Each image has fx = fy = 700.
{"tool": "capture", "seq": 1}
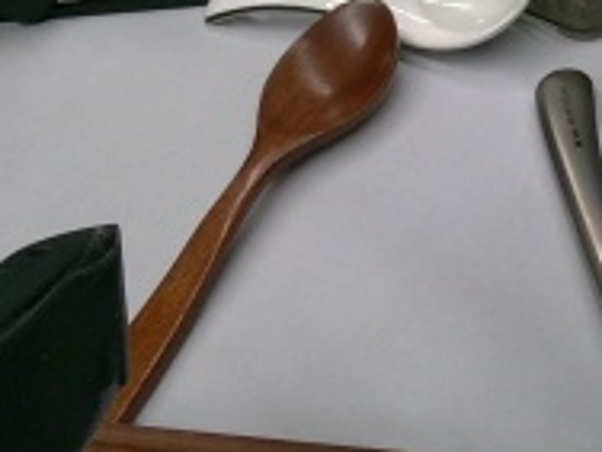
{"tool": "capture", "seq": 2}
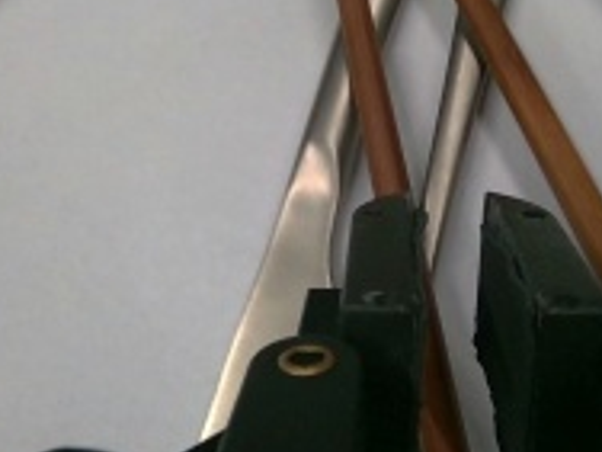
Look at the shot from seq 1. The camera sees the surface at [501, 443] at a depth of 14.6 cm.
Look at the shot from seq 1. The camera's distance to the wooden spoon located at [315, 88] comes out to 21.8 cm.
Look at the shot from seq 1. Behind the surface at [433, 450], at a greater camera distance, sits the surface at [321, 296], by 3.4 cm.
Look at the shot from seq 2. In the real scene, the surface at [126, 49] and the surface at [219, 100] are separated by 2.6 cm, point to point.
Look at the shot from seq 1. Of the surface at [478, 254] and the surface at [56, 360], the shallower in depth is the surface at [56, 360].
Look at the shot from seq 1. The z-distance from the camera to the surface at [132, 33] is 29.2 cm.
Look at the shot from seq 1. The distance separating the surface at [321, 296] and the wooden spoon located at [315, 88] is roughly 7.1 cm.
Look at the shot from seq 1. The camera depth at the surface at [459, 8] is 23.4 cm.
